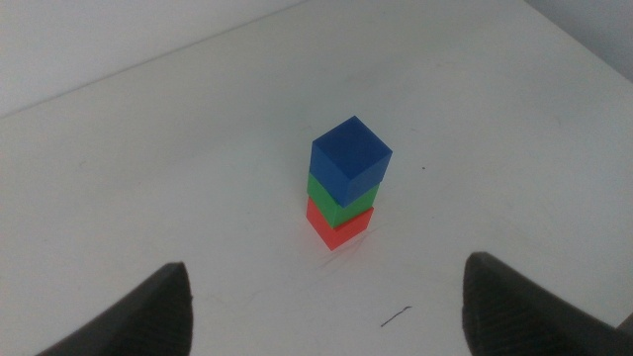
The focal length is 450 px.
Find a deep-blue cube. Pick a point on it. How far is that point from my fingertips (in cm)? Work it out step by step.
Where the fingertips would meet: pixel (335, 287), depth ≈ 11.9 cm
Deep-blue cube: pixel (350, 157), depth ≈ 37.6 cm
Ahead = object depth − fingertip depth = 37.6 − 11.9 = 25.7 cm
Right of the fingertips ≈ 2.1 cm
Down from the fingertips ≈ -4.8 cm
Total distance = √(ahead² + right² + down²) = √(25.7² + 2.1² + (-4.8)²) = 26.2 cm
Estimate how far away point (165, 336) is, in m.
0.101
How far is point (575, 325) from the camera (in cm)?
8.0
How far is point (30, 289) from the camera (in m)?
0.463
